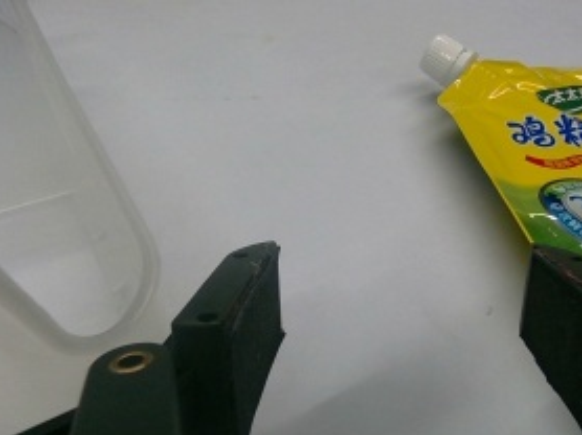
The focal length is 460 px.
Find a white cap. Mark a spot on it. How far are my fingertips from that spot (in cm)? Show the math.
Where the fingertips would meet: pixel (397, 281), depth ≈ 11.4 cm
White cap: pixel (442, 57), depth ≈ 21.8 cm
Forward = object depth − fingertip depth = 21.8 − 11.4 = 10.4 cm
Right of the fingertips ≈ 3.1 cm
Down from the fingertips ≈ -10.1 cm
Total distance = √(forward² + right² + down²) = √(10.4² + 3.1² + (-10.1)²) = 14.8 cm
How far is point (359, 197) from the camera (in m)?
0.18
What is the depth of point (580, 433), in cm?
12.1
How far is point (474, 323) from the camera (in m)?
0.14
